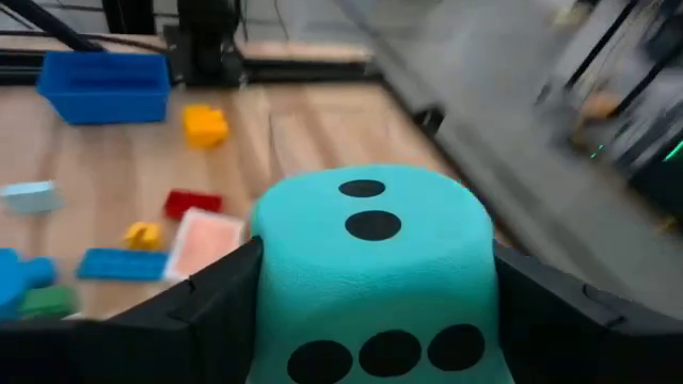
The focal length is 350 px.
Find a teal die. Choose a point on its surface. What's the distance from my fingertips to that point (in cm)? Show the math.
Where the fingertips would meet: at (375, 251), depth ≈ 10.9 cm
Teal die: at (378, 305), depth ≈ 8.6 cm
Ahead = object depth − fingertip depth = 8.6 − 10.9 = -2.3 cm
Right of the fingertips ≈ -0.2 cm
Down from the fingertips ≈ 1.0 cm
Straight-line distance = √(ahead² + right² + down²) = √((-2.3)² + (-0.2)² + 1.0²) = 2.5 cm
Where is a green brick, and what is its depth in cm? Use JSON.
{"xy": [48, 302], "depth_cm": 30.2}
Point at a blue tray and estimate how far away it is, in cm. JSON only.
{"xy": [110, 97], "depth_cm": 47.7}
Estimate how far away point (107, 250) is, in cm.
36.7
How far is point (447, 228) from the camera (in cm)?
9.9
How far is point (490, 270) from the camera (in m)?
0.09
